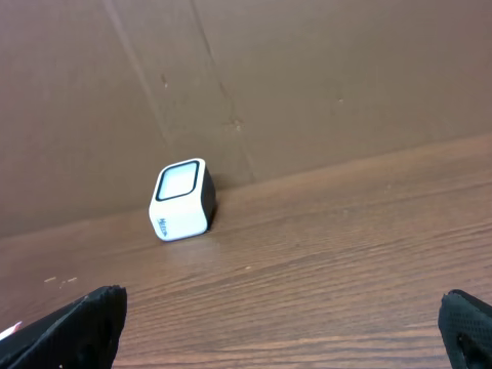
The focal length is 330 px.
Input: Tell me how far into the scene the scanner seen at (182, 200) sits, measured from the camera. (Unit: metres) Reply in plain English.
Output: The distance from the camera to the scanner seen at (182, 200) is 0.526 metres.
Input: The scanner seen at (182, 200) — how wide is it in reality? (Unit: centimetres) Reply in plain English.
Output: The breadth of the scanner seen at (182, 200) is about 11.7 centimetres.
